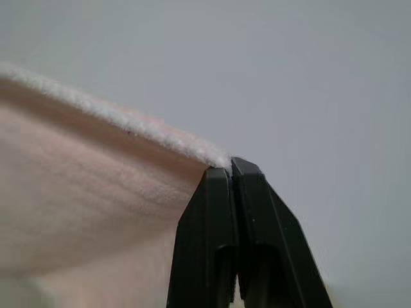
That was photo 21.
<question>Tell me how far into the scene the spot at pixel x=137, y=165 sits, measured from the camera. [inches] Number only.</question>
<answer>4.1</answer>
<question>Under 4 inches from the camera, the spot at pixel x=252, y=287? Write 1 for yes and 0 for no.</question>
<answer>1</answer>
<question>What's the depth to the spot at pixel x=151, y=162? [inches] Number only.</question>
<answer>3.9</answer>
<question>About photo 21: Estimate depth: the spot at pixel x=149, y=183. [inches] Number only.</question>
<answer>4.1</answer>
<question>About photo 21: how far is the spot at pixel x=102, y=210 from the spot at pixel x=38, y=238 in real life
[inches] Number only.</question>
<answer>2.6</answer>
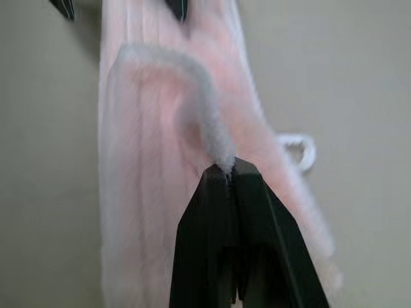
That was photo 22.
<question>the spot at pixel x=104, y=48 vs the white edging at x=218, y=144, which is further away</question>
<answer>spot at pixel x=104, y=48</answer>
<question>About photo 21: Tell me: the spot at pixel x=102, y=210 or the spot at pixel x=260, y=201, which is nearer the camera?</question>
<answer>spot at pixel x=260, y=201</answer>
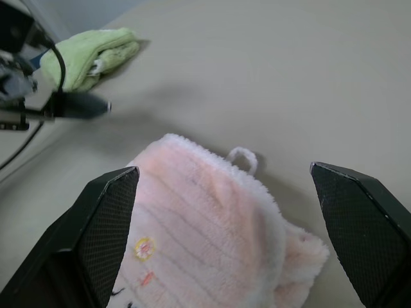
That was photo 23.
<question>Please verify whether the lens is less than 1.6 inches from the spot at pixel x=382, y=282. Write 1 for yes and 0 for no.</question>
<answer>0</answer>
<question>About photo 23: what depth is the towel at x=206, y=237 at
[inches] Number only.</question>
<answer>7.1</answer>
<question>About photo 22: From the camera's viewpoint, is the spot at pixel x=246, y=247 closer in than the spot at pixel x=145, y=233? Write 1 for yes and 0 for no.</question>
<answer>1</answer>
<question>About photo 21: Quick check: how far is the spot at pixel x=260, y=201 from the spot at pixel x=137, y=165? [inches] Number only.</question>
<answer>2.3</answer>
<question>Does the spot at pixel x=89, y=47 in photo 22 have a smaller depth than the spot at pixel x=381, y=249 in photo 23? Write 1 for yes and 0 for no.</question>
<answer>0</answer>
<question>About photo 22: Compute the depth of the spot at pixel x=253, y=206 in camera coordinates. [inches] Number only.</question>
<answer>2.5</answer>
